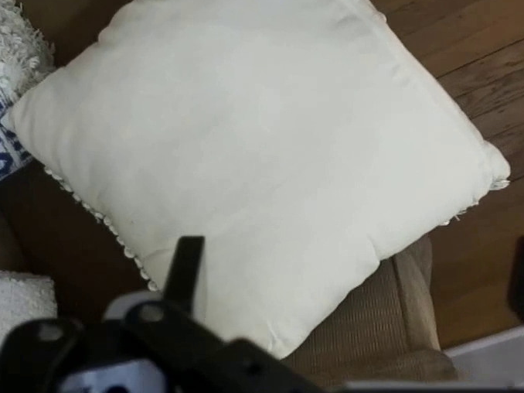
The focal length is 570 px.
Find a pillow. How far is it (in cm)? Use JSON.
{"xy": [247, 125], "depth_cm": 60.8}
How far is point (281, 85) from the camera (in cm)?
60.9
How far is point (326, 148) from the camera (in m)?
0.62
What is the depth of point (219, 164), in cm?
61.2
